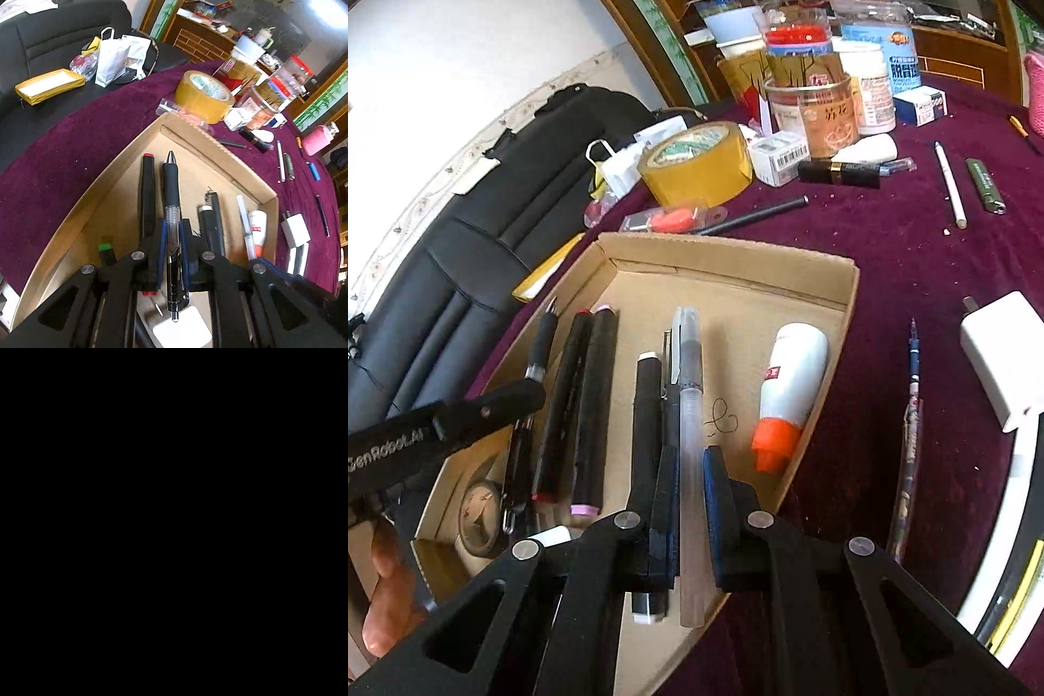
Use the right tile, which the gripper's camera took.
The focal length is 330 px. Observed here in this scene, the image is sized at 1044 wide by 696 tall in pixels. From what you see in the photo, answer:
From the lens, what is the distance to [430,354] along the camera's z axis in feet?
2.546

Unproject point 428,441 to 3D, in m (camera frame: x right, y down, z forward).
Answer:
(-0.084, 0.028, 0.075)

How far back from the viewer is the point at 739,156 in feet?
0.852

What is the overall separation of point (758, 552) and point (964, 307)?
0.181m

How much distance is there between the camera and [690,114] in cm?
106.0

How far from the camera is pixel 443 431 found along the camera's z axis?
3.23 inches

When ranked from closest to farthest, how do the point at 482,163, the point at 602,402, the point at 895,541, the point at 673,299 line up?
the point at 895,541, the point at 602,402, the point at 673,299, the point at 482,163

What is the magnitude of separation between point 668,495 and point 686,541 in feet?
0.103

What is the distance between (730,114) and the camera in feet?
1.326

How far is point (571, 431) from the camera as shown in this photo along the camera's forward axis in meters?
0.195

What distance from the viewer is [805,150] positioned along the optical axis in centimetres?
24.7

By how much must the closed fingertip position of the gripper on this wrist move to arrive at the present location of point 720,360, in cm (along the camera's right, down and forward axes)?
(1.7, -3.7, 6.1)

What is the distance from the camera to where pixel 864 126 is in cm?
25.3

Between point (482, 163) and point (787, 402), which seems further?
point (482, 163)

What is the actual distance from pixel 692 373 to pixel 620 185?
0.790 m

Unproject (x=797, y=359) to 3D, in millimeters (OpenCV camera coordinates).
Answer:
(45, 5, 142)

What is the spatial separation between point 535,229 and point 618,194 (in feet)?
1.123

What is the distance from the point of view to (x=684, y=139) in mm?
301

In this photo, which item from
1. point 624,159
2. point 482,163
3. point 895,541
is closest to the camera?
point 895,541

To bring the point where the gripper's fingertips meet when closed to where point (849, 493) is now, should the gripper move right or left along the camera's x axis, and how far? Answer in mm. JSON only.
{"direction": "right", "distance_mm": 74}

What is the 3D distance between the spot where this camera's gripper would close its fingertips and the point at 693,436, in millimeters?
10

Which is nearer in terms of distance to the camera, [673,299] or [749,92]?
[673,299]

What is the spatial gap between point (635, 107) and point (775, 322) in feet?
4.698

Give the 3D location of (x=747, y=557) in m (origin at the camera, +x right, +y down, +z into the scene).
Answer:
(0.012, 0.049, 0.065)

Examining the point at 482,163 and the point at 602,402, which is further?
the point at 482,163

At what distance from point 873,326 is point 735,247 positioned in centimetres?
9.2

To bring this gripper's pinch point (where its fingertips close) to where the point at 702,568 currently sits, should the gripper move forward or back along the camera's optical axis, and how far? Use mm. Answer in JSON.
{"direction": "back", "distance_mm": 31}
